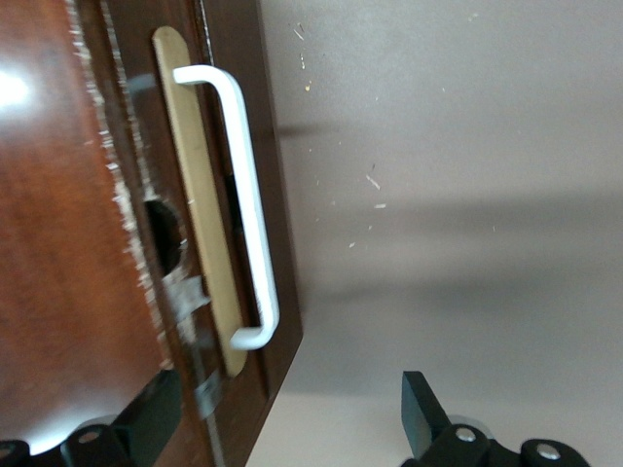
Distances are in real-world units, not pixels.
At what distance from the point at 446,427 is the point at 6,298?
0.218m

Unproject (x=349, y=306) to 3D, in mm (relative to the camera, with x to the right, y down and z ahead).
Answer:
(36, 71, 389)

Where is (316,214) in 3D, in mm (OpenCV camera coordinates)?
(2, -23, 366)

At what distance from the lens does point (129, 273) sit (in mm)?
173

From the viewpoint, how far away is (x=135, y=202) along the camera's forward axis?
0.165 metres

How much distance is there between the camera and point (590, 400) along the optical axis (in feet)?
1.188

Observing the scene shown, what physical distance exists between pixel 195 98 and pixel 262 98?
12.7 cm

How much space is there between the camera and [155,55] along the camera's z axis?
6.94 inches

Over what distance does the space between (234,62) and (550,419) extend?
0.441 m

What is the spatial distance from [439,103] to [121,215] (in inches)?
10.32

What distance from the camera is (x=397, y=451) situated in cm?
43.0

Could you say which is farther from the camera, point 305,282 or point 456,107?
point 305,282

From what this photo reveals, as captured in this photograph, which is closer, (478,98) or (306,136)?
(478,98)

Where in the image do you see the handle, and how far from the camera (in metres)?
(248, 205), 0.201 metres

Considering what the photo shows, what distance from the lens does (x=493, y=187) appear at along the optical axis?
325 mm

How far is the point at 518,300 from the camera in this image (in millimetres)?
349

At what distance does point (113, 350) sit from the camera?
0.190 meters

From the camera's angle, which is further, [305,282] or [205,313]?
[305,282]
